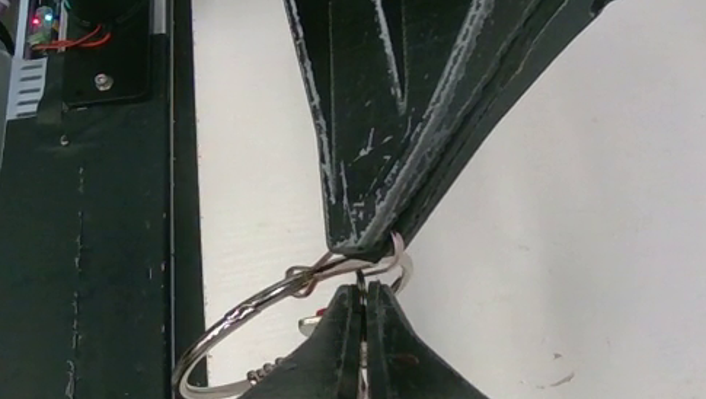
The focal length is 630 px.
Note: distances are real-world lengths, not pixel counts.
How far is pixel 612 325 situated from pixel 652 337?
0.027 m

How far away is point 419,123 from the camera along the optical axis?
0.135 metres

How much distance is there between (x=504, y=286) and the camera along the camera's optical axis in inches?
16.94

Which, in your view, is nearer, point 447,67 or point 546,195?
point 447,67

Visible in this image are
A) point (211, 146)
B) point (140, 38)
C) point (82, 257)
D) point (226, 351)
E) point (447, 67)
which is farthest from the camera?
point (140, 38)

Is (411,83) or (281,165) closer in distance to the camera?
(411,83)

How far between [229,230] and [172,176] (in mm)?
64

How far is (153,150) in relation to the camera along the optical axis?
1.596ft

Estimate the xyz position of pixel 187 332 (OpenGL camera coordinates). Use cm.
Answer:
(-11.4, -9.2, -43.0)

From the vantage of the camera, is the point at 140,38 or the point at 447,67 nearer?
the point at 447,67

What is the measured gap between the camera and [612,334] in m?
0.413

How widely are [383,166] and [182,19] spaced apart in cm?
44.6

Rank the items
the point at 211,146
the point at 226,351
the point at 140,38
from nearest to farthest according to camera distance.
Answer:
the point at 226,351, the point at 211,146, the point at 140,38

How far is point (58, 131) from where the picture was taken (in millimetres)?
496

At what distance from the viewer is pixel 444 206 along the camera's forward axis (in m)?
0.457

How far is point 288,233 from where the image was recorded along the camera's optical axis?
0.453 m

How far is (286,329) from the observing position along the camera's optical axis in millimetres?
425

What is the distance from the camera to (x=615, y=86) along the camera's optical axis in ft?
1.607

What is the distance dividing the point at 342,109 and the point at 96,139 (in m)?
0.395

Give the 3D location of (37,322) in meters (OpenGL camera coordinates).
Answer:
(-0.219, -0.086, -0.436)

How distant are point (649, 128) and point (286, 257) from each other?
0.954 feet

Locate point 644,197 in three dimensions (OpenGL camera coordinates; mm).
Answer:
(212, 1, -452)

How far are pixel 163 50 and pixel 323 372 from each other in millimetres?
483
